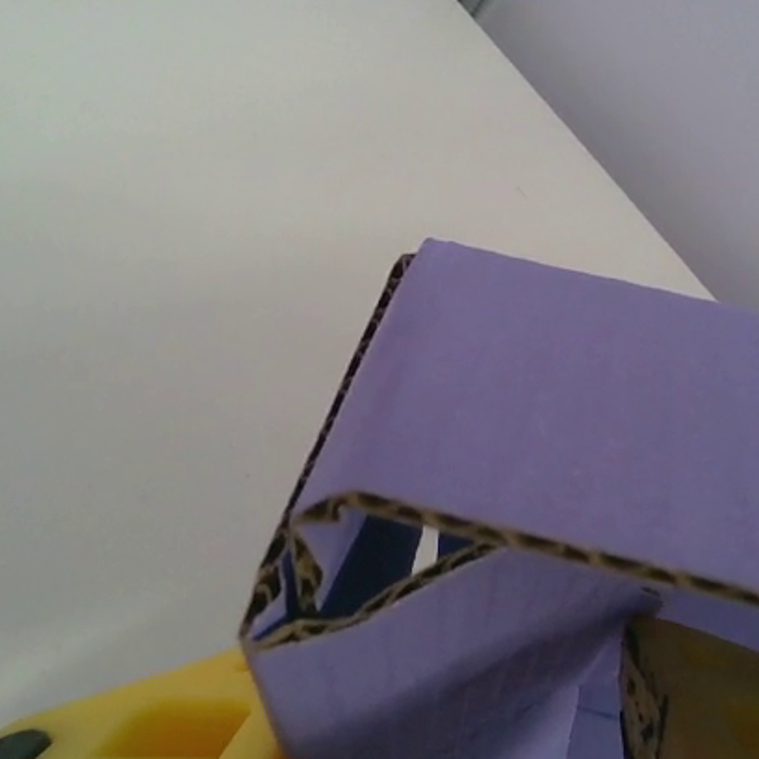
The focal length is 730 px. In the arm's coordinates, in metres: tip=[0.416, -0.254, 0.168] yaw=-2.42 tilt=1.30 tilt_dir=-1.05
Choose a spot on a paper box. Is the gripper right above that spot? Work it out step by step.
Paper box: at (613, 453)
Where the gripper would land: (490, 659)
Error right in the picture ≈ -0.015 m (as if seen from straight overhead; perspective puts the point's pixel right of the landing spot)
Error up in the picture ≈ 0.001 m
Picture right, in the arm's axes = (cos(yaw), sin(yaw)) = (cos(-2.42), sin(-2.42)) = (-0.751, -0.661)
Picture up, in the arm's axes = (-sin(yaw), cos(yaw)) = (0.661, -0.751)
Move = error right · picture right + error up · picture up = -0.015 · (-0.751, -0.661) + 0.001 · (0.661, -0.751) = (0.012, 0.009) m
New position = tip + move = (0.416, -0.254) + (0.012, 0.009) = (0.428, -0.245) m
Length of the move = √(0.012² + 0.009²) = 0.015 m
Lined up (within 0.02 m)? 0.015 < 0.02, so yes
